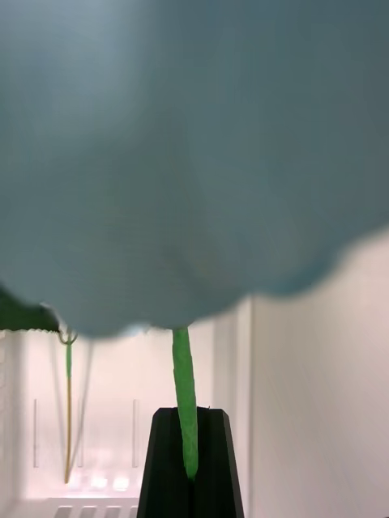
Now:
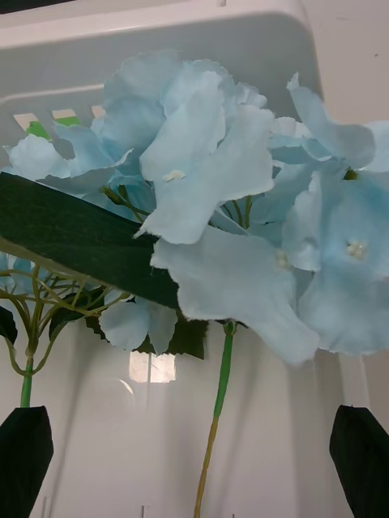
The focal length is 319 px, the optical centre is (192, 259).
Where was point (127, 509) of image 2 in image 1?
[125, 402]
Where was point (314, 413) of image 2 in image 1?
[226, 352]
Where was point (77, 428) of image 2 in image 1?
[92, 365]
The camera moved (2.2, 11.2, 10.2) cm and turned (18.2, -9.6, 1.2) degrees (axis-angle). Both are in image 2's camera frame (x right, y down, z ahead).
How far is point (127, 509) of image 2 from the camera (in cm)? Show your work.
Same point in image 1: (125, 402)
Lens distortion: too large to triangulate
Estimated depth ≈ 17.9 cm
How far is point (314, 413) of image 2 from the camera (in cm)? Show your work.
Same point in image 1: (226, 352)
Lens distortion: small
With the camera's turn undone = (226, 352) rotated by (-18.2, 9.6, -1.2) degrees = (296, 483)
Shift in y = 483 - 413 = 70 px
Pixels from centre = 483 - 259 = 224 px
Depth = (focal length · move down - pixels from centre · move ahead) / shift = (319 · 11.2 - 224 · 10.2) / 70 = (3572.8 - 2284.8) / 70 = 1288 / 70 = 18.4 cm
